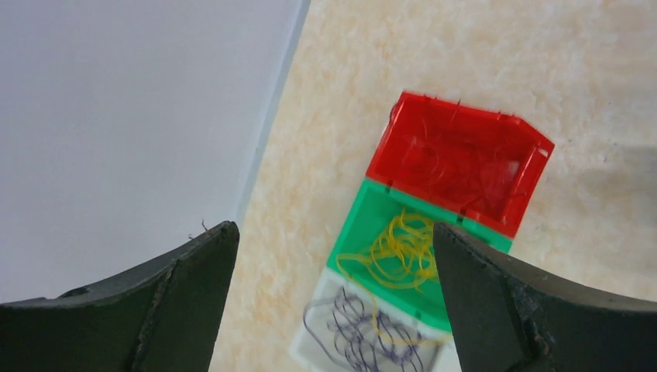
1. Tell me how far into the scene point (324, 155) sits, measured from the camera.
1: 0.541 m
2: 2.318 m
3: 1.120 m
1: 0.541 m
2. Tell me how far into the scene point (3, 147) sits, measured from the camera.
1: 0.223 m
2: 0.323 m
2: 0.323 m
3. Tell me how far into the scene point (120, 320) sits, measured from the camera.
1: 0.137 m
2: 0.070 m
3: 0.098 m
2: 0.070 m
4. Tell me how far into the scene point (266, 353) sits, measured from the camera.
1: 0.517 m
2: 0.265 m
1: 0.517 m
